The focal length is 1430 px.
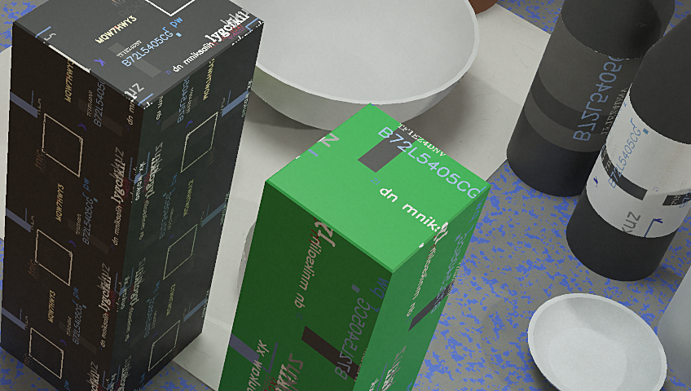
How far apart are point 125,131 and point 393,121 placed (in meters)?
0.120

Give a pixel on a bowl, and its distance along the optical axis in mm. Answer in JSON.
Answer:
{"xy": [360, 55], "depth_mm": 935}

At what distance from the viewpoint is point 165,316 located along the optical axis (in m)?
0.698

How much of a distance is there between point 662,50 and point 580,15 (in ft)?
0.200

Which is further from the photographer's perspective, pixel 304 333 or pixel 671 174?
pixel 671 174

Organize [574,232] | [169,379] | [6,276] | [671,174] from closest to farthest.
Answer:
[6,276]
[169,379]
[671,174]
[574,232]

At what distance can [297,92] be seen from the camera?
2.680 ft

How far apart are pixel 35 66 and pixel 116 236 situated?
0.082 metres

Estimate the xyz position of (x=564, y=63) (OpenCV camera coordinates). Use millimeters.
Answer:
(126, -76, 823)

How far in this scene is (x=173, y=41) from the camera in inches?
22.98

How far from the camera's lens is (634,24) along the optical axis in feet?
2.584

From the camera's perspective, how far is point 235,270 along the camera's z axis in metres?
0.793

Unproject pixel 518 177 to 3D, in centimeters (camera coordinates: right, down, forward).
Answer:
(10.8, -1.1, 89.0)

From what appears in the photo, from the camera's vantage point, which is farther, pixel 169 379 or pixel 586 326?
pixel 586 326

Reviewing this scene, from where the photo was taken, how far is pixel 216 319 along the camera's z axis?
0.767 meters

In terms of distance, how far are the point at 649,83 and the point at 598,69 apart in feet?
0.182

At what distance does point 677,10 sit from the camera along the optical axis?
1.051 metres

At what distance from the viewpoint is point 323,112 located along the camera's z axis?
0.827 m
